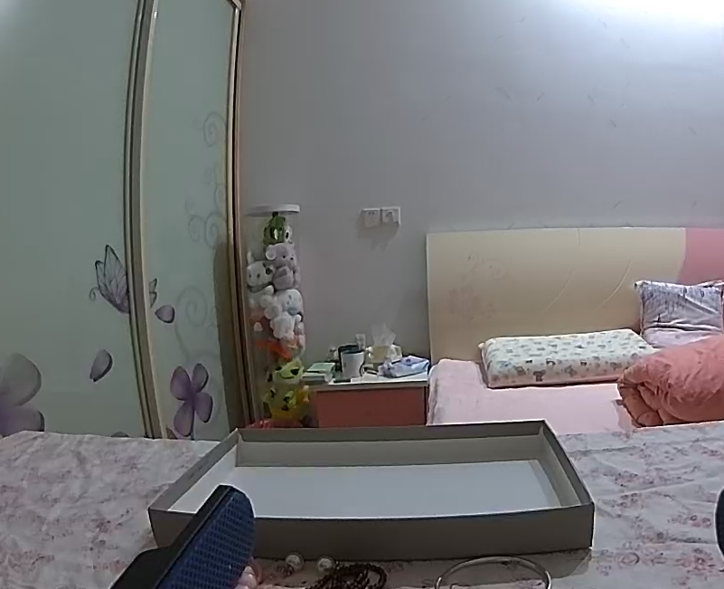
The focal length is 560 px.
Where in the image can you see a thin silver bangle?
(494, 587)

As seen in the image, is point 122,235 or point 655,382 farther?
point 122,235

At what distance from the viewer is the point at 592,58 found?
227.8 cm

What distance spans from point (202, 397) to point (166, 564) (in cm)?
215.9

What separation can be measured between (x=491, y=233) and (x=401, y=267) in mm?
416

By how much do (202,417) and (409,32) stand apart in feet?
6.223

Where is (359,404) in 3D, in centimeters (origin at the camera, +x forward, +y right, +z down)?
(215.3, -1.7, 42.6)

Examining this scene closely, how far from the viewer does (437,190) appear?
2.417m

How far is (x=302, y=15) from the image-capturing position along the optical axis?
8.130 feet

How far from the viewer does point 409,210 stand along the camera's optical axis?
243.9 centimetres

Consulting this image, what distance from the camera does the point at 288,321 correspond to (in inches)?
92.11

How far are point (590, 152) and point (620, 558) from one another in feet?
7.594

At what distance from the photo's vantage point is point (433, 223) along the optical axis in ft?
7.954

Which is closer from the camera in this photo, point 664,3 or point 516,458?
point 516,458

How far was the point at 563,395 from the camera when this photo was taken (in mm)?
1735

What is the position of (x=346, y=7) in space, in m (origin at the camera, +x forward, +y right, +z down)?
(2.444, -0.134, -1.368)

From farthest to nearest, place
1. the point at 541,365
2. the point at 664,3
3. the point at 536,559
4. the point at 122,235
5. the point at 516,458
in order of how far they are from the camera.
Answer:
the point at 664,3
the point at 541,365
the point at 122,235
the point at 516,458
the point at 536,559

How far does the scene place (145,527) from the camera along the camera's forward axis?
0.419m
